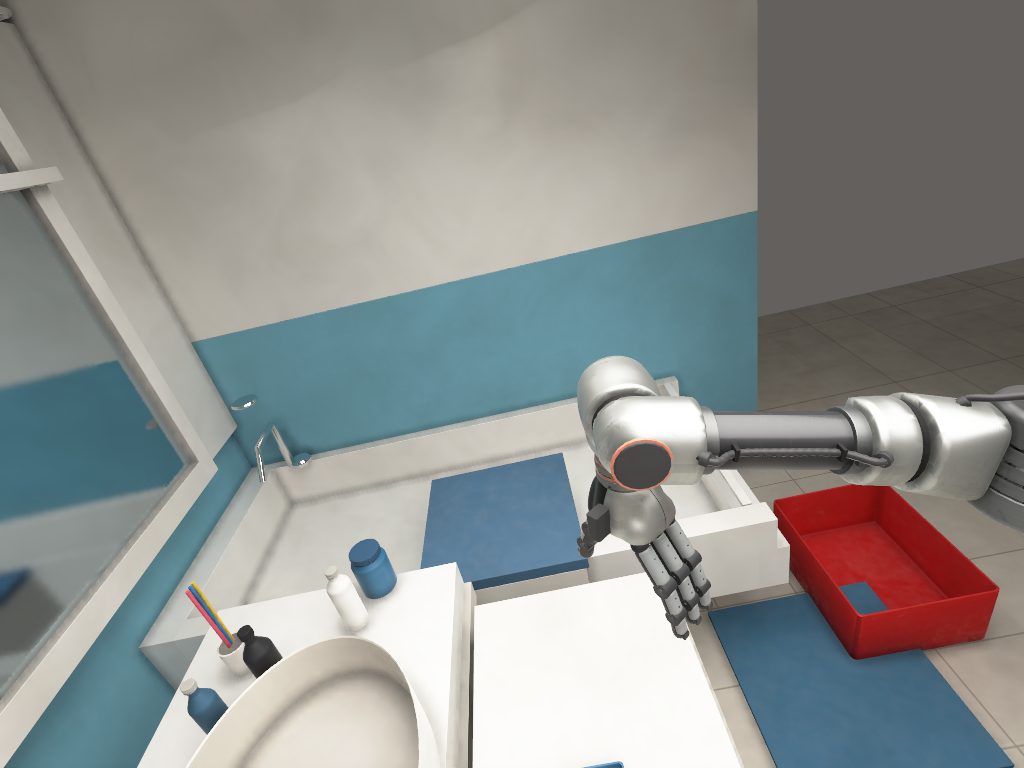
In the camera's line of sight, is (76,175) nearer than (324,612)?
No

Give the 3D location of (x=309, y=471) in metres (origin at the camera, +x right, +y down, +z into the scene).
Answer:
(-0.956, 0.413, 2.498)

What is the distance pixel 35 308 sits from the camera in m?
1.496

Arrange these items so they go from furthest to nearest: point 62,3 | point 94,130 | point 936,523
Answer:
point 936,523 > point 94,130 > point 62,3

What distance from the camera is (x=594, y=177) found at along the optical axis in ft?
6.572

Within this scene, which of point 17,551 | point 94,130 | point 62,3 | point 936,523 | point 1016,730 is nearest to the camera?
point 17,551

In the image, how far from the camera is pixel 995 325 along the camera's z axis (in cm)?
330.4

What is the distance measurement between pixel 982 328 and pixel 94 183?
4.664 meters

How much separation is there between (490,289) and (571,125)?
680mm

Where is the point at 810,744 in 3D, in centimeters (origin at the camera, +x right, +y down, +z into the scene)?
(89.2, 107.7, 158.2)

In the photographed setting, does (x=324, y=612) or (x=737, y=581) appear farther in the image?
(x=737, y=581)

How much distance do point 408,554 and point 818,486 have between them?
1.894m

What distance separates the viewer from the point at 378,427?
2464mm

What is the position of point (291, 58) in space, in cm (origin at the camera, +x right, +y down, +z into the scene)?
(-74.0, -109.2, 177.6)

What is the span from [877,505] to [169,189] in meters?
3.028

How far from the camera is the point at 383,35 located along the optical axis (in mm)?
1760

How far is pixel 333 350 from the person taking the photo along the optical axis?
2273 millimetres

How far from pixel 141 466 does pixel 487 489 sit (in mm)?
1156

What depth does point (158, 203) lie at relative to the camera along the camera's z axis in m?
1.964

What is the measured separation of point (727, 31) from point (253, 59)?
1.606 metres

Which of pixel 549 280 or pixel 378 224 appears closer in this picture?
pixel 378 224

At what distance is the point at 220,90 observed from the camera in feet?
5.931

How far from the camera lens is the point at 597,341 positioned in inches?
91.33
